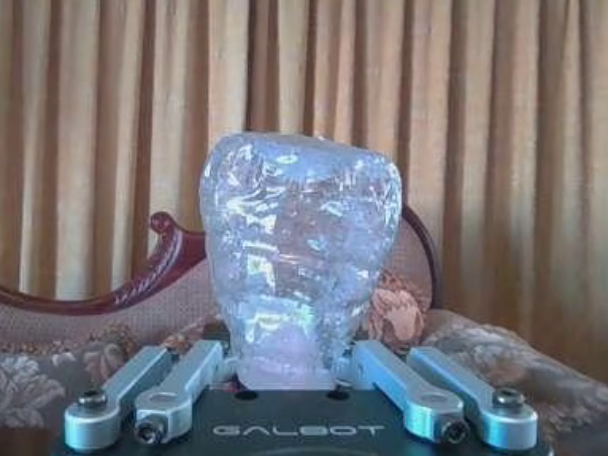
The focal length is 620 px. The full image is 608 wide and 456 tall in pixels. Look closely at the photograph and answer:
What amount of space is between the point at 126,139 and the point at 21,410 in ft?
3.632

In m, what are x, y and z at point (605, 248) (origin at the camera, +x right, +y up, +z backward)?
(1.156, -0.075, -2.505)

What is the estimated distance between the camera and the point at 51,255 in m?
2.267

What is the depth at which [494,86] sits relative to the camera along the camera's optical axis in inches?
97.04

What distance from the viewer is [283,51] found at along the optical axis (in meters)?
2.320

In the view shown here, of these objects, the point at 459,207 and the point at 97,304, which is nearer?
the point at 97,304

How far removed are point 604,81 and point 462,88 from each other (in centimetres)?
55.8

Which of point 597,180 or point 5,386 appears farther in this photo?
point 597,180

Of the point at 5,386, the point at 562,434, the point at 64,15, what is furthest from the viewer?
the point at 64,15

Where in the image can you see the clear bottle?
(300, 258)

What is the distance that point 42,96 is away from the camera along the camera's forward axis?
7.205 ft

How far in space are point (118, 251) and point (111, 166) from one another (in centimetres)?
32.1

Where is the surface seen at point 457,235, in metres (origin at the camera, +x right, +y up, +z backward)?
(0.588, -0.027, -2.461)

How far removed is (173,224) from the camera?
1.779 metres

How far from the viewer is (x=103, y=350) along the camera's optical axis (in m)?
1.542

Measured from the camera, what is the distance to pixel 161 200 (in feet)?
7.398

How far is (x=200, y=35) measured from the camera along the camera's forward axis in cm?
226.3

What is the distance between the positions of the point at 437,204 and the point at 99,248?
1290mm
